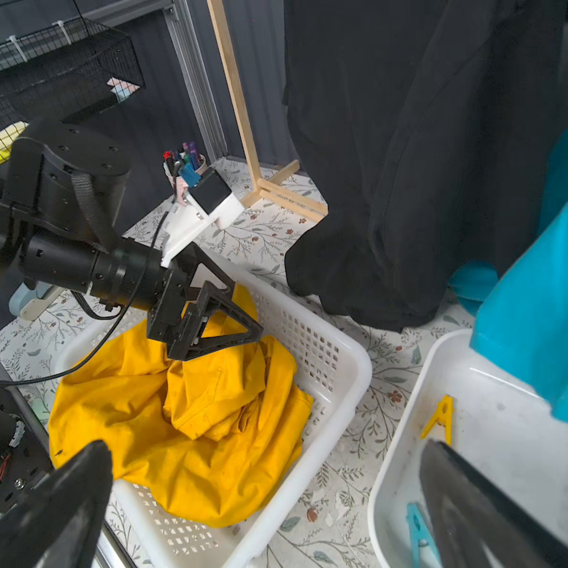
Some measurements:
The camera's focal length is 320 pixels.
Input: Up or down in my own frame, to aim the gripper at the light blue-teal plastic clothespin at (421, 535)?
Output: Down
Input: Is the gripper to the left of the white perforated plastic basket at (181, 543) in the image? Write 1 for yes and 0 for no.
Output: 0
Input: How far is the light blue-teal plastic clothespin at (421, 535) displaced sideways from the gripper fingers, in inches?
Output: 5.8 inches right
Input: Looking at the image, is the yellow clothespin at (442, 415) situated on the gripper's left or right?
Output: Right
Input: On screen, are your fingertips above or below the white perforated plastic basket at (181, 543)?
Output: Above
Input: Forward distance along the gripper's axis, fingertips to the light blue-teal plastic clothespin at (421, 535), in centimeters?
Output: Roughly 11.2 centimeters
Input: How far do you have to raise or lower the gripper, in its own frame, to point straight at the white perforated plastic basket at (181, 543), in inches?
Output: 9.0 inches down
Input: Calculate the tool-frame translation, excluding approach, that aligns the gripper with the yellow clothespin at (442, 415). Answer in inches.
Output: 7.7 inches right / 8.1 inches down
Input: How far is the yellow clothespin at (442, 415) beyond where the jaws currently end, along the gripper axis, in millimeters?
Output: Roughly 200 millimeters
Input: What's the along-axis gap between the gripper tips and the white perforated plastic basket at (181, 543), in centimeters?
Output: Roughly 8.9 centimeters
